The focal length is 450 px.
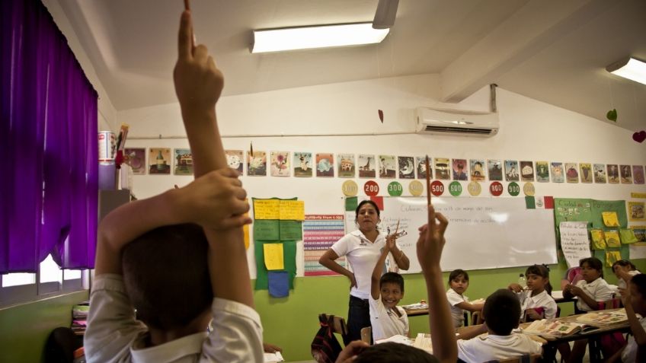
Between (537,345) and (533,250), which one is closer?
(537,345)

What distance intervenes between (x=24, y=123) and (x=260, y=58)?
2.42 m

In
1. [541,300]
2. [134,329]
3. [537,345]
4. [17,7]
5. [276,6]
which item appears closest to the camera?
[134,329]

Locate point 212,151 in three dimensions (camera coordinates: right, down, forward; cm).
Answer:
(-14, -4, 56)

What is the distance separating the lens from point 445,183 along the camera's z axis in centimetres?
550

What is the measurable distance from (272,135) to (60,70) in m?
2.57

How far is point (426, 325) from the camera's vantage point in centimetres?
510

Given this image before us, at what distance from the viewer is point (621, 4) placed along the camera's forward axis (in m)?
3.84

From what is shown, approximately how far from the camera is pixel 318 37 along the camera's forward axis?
3.80 m

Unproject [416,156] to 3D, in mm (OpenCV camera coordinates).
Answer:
(1127, -304, 5434)

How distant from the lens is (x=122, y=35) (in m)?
3.03

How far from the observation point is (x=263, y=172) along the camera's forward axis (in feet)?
15.9

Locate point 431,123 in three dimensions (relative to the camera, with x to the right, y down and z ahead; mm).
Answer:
(1304, -696, 5406)

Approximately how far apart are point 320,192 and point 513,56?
2384mm

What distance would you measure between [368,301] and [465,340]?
85cm

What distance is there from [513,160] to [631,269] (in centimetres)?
179

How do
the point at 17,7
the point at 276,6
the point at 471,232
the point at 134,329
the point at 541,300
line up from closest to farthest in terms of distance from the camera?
1. the point at 134,329
2. the point at 17,7
3. the point at 276,6
4. the point at 541,300
5. the point at 471,232

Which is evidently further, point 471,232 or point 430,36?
point 471,232

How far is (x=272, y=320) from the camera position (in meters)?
4.63

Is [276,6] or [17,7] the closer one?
[17,7]

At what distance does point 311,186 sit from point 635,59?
372cm

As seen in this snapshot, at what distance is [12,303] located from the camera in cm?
223

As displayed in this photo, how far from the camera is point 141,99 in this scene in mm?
4332
